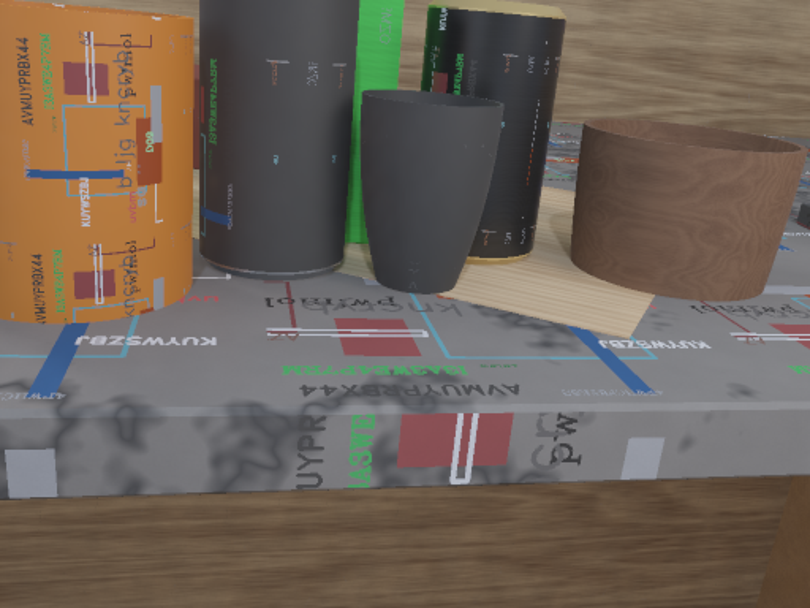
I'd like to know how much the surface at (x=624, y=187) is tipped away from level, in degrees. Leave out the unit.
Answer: 87
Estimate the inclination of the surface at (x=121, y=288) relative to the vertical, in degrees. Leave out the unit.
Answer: 1
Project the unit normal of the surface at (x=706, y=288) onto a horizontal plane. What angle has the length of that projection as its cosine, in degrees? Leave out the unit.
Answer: 5
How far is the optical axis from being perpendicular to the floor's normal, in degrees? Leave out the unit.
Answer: 20
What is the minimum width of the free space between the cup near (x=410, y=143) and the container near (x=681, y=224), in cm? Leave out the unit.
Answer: 5.9
